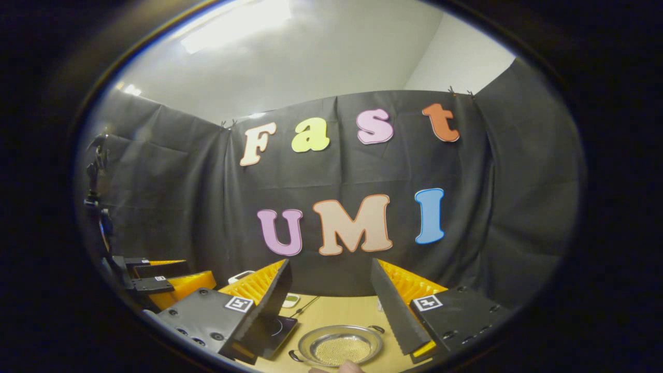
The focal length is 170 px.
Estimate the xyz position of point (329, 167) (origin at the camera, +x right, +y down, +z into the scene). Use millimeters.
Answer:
(-12, -134, 832)

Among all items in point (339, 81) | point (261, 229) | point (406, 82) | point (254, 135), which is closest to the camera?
point (261, 229)

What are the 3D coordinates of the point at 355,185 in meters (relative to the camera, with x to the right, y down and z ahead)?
(0.111, -0.031, 0.795)

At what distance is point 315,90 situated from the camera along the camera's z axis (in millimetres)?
1182

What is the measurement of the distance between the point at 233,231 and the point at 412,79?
221.4 cm

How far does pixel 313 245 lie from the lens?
31.46 inches

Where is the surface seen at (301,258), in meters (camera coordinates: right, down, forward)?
(-0.165, 0.412, 0.812)

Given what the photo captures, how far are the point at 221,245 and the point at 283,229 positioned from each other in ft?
1.344

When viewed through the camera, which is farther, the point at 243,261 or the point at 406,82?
the point at 406,82

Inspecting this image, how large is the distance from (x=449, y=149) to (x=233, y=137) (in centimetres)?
141.8

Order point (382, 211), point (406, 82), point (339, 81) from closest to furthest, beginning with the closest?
point (382, 211)
point (339, 81)
point (406, 82)

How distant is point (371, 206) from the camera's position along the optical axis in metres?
0.763

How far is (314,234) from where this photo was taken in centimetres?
80.2

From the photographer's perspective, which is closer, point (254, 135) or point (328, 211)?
point (328, 211)

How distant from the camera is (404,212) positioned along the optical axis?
732 millimetres

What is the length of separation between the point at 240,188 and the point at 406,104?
45.77 inches

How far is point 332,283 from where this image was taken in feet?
2.536

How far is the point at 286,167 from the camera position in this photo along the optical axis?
877 mm

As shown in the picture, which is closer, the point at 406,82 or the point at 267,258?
the point at 267,258

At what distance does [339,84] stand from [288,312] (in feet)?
6.069

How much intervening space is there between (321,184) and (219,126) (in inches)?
38.36

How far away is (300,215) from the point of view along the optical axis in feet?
2.700

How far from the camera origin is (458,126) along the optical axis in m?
0.718
